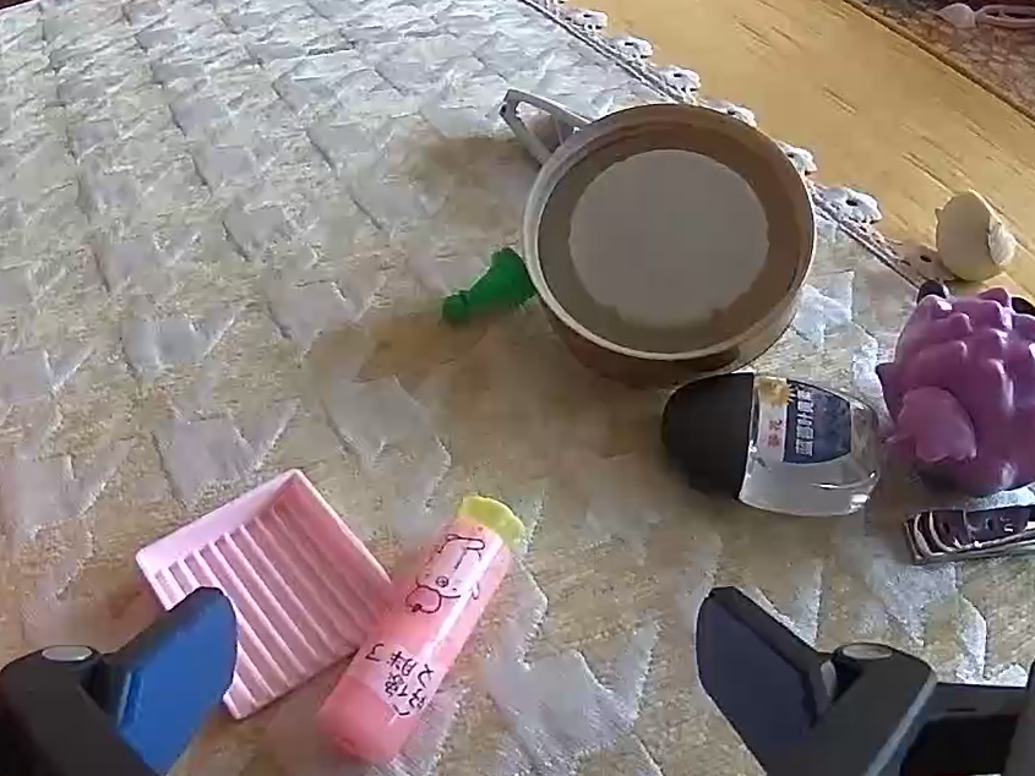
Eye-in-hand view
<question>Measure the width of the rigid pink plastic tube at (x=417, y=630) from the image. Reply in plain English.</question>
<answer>Measured across, the rigid pink plastic tube at (x=417, y=630) comes to 1.7cm.</answer>
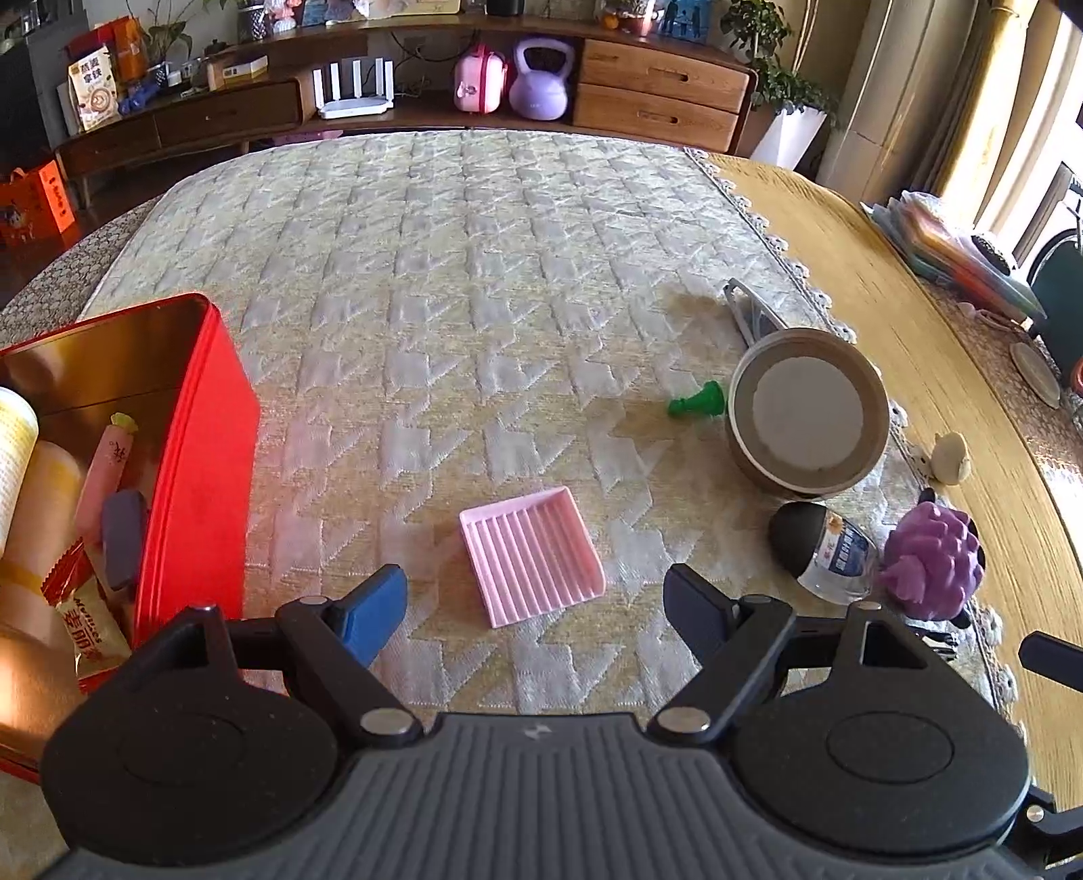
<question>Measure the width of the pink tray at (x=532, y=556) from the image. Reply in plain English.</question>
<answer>Measured across, the pink tray at (x=532, y=556) comes to 4.3cm.</answer>
